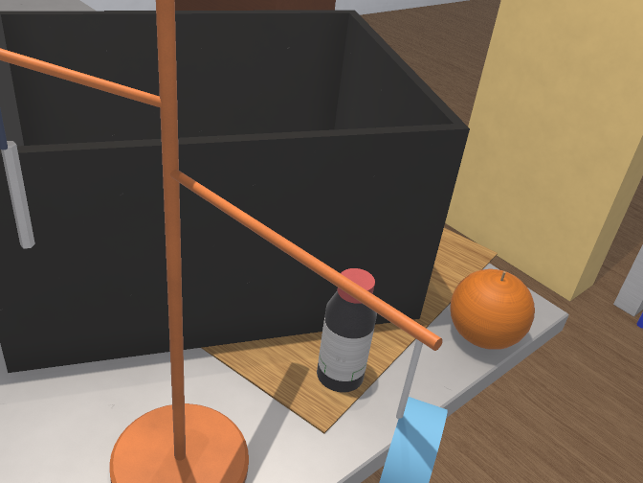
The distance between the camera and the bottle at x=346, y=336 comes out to 572 millimetres.
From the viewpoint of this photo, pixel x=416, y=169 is 584 millimetres away.
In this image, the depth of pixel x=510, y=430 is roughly 1713 millimetres.
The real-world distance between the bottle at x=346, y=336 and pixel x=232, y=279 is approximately 115 millimetres.
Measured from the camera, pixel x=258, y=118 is 836 millimetres away.
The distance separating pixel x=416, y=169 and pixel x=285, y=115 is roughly 306 millimetres.
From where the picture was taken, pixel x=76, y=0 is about 1381 millimetres away.
